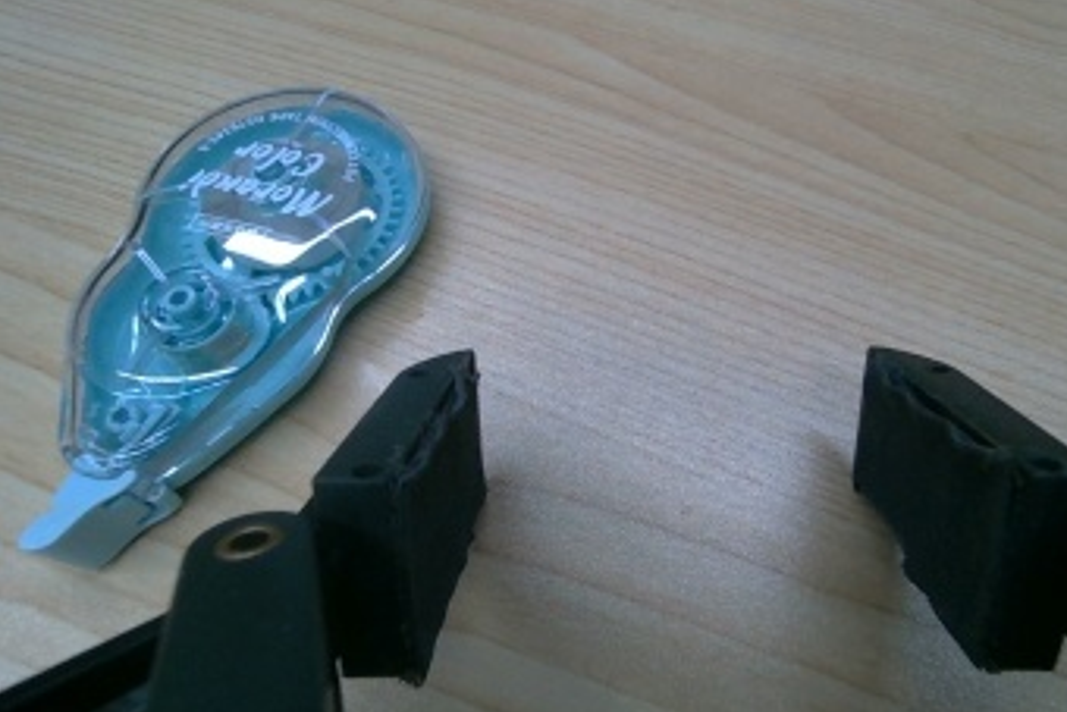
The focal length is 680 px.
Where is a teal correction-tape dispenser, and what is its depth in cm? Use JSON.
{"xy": [280, 205], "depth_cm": 12.4}
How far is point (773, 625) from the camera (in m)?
0.100
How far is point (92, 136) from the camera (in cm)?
15.2
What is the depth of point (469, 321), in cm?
12.7
